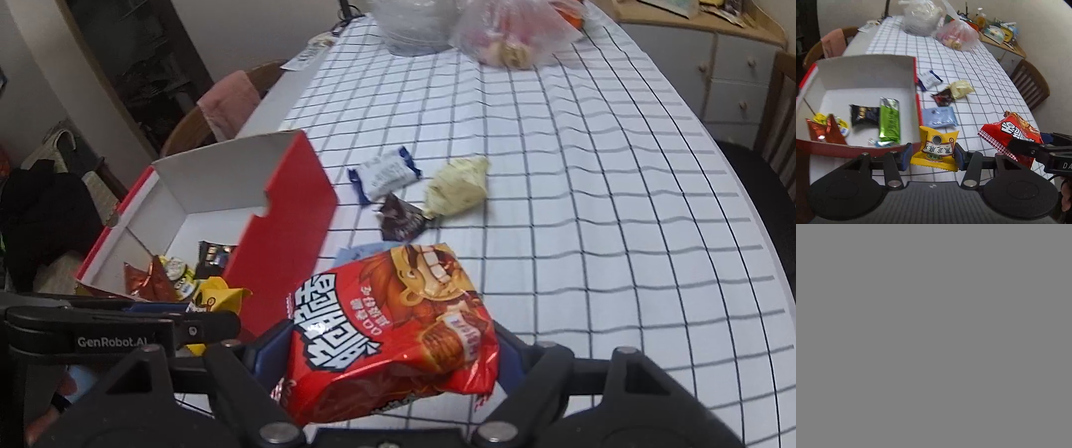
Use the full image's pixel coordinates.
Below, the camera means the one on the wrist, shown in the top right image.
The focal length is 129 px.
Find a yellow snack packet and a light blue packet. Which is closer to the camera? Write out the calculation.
Yellow snack packet: pixel (936, 148), depth ~ 14.2 cm
Light blue packet: pixel (939, 117), depth ~ 31.4 cm
Comparison: 14.2 < 31.4
Closer: yellow snack packet
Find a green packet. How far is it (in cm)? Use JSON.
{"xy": [889, 118], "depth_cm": 27.2}
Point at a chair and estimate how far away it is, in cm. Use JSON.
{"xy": [1030, 84], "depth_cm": 92.2}
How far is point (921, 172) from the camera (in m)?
0.248
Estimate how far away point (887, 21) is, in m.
0.616
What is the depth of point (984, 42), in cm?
77.3
